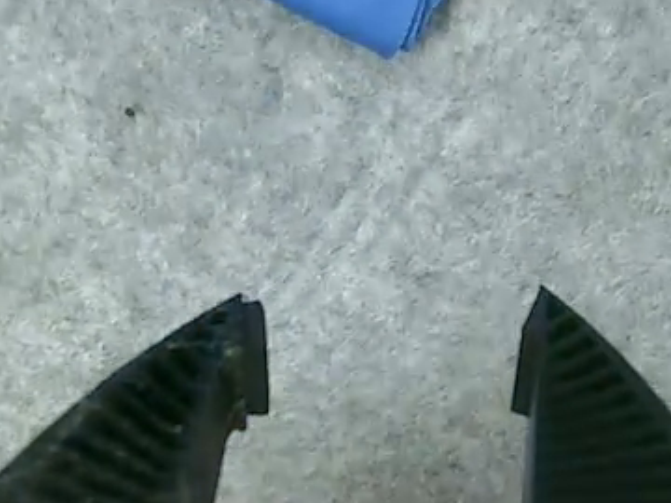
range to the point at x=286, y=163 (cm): 20.6
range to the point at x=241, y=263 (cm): 21.8
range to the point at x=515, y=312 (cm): 22.7
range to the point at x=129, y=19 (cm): 18.9
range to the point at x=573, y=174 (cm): 20.7
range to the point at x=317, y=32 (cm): 19.1
